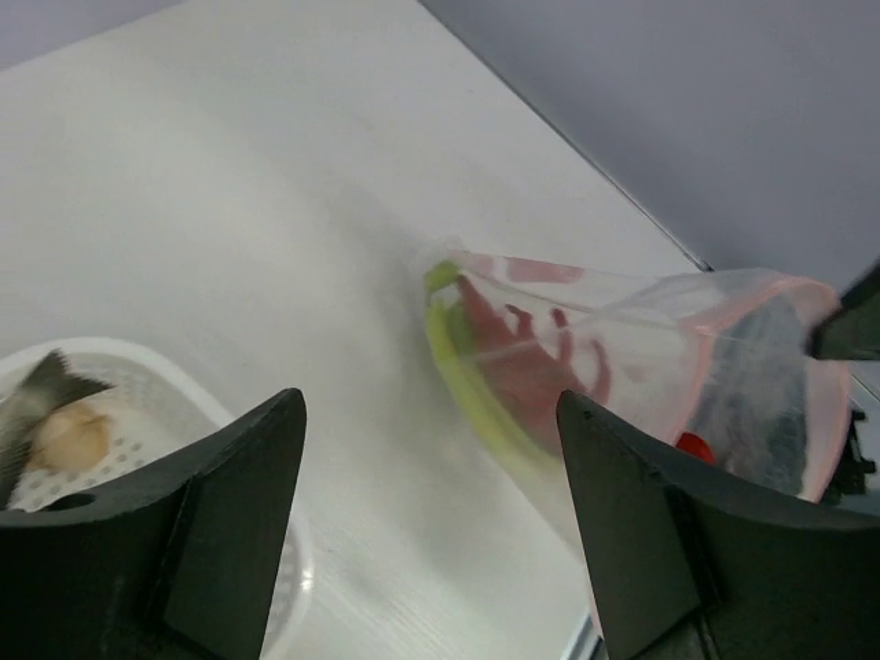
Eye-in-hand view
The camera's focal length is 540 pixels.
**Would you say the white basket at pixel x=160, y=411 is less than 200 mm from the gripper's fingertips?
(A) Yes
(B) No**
(B) No

